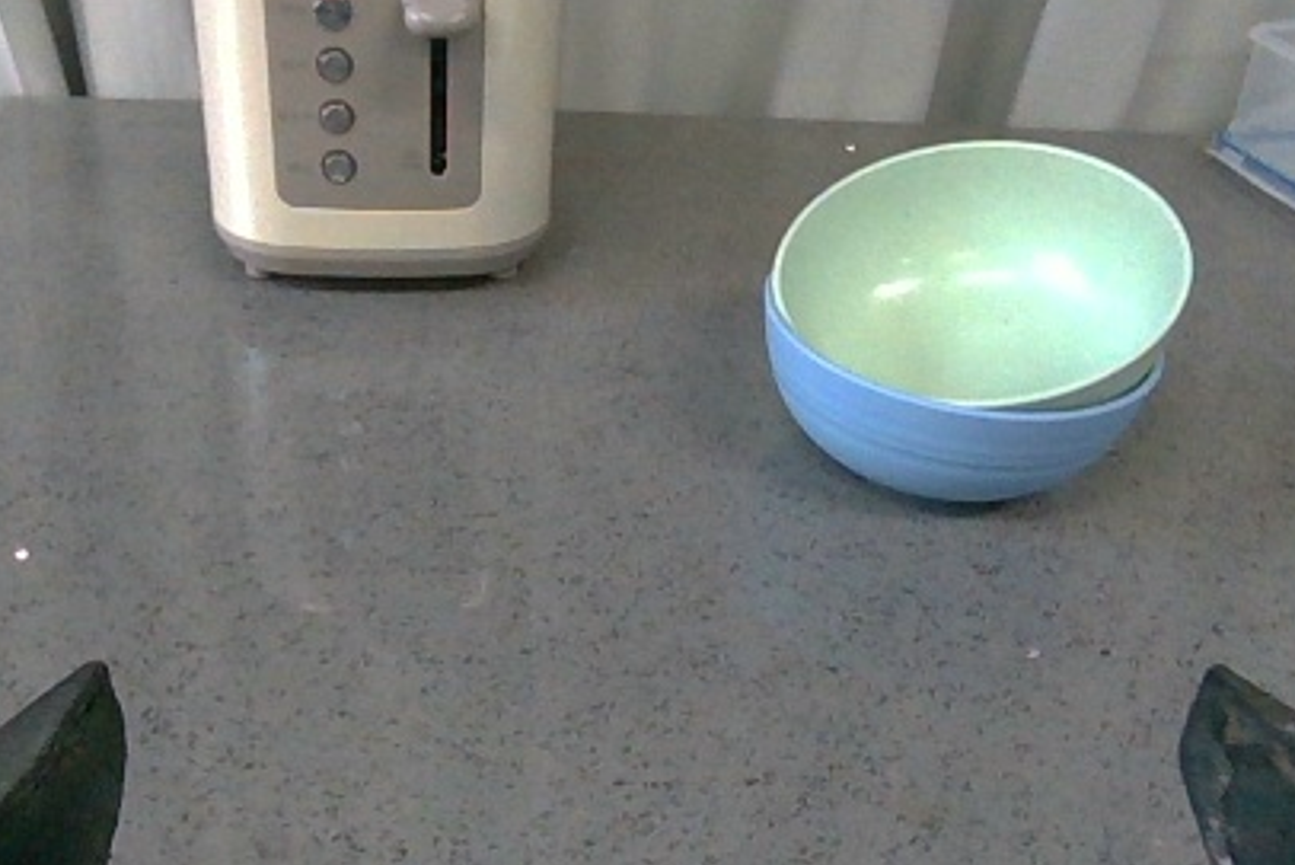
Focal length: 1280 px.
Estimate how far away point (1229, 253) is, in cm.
63.6
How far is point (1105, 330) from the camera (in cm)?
43.8
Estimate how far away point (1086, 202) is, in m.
0.447
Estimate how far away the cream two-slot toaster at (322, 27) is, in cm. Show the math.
Actual span ~ 14.1 cm
Opposite edges: (196, 27), (556, 27)
Span in pixels = 556 - 196 = 360 px
Depth = focal length * actual span / span in pixels = 1280 * 14.1 / 360 = 50.1 cm
